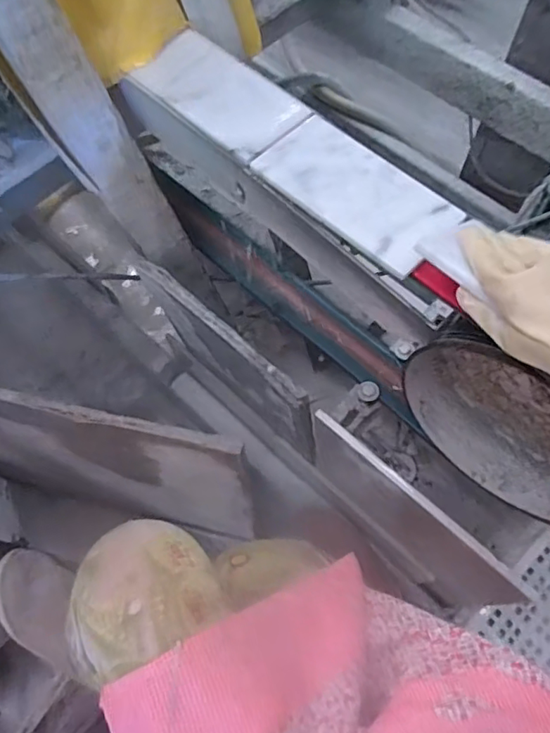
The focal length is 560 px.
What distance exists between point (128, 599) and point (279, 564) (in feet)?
0.847

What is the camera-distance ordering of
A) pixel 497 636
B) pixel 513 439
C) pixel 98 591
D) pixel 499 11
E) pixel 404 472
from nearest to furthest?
pixel 98 591
pixel 513 439
pixel 497 636
pixel 404 472
pixel 499 11

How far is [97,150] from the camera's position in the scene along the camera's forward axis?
64.0cm

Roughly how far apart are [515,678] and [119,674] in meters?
0.287

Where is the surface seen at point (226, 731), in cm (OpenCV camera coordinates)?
(-3.0, 22.7, 34.9)

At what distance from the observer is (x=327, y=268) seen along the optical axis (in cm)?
58.6

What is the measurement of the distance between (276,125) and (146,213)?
216 millimetres

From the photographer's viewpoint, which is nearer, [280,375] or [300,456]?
[280,375]

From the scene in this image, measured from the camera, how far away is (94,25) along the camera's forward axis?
2.004 feet

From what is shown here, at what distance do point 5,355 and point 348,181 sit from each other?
110.8 centimetres

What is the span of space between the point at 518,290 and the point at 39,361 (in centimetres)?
122.7

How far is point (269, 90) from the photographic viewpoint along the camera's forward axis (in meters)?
0.619

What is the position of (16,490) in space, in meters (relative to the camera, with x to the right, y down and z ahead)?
(-0.565, 0.271, 1.225)

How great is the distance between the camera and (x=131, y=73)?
0.647 meters

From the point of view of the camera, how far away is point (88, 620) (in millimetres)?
383

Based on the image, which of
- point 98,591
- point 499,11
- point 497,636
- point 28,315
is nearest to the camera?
point 98,591

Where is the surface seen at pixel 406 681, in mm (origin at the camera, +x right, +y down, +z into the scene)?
(99, 238, 423)

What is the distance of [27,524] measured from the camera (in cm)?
121.9

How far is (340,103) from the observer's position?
4.749 ft

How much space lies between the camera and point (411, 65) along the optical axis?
3.893ft

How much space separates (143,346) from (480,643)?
87.7 cm

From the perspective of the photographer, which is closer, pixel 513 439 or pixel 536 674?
pixel 536 674
